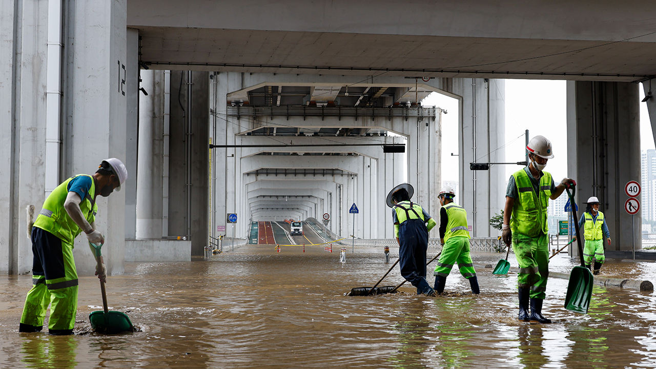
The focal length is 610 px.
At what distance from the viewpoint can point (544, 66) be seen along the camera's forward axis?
860 inches

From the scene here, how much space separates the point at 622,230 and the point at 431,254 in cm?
831

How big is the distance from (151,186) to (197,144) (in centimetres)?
272

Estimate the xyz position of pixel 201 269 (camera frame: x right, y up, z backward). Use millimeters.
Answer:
(-3594, -2403, -17266)

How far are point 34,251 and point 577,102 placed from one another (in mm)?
25083

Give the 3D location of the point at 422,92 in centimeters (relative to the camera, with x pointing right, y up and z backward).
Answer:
(688, 673, -4456)

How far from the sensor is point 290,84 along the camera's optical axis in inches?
1379

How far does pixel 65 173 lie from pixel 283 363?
10.1 m

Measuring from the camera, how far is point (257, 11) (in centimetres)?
1753

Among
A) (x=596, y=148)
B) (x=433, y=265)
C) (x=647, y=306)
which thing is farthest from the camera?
(x=596, y=148)

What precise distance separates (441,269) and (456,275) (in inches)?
209

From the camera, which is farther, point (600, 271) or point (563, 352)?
point (600, 271)

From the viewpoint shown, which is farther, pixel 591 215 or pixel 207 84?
pixel 207 84

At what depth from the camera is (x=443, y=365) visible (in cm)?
436

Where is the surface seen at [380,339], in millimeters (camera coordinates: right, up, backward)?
(467, -1392, -5473)

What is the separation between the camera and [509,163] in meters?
32.9

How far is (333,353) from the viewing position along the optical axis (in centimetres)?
480

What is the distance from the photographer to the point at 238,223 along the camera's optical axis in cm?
7350

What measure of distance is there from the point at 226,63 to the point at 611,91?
16381 mm

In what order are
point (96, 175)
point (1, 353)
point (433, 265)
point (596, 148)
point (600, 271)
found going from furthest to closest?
point (596, 148)
point (433, 265)
point (600, 271)
point (96, 175)
point (1, 353)

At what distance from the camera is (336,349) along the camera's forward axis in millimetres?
4996

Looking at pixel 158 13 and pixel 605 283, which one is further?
pixel 158 13

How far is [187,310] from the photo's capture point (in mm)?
7629
